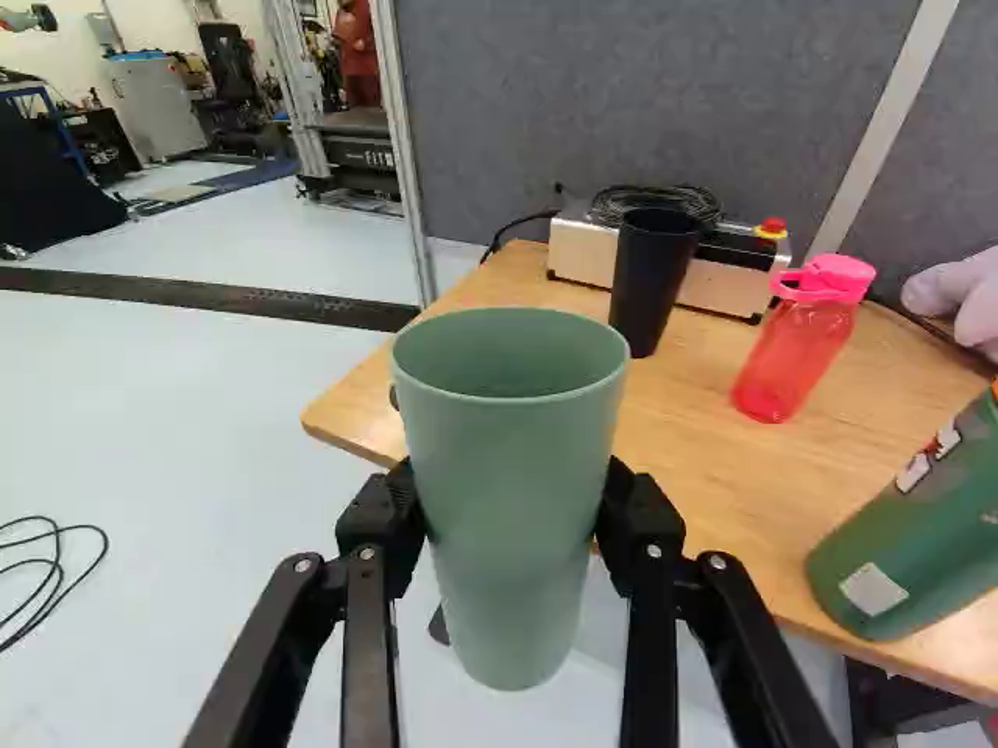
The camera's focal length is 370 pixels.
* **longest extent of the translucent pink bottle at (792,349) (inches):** 7.0
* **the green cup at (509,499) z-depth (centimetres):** 11.2
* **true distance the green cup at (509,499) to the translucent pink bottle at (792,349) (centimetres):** 36.9
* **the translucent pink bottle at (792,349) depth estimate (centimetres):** 35.4
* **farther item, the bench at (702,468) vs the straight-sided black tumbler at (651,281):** straight-sided black tumbler
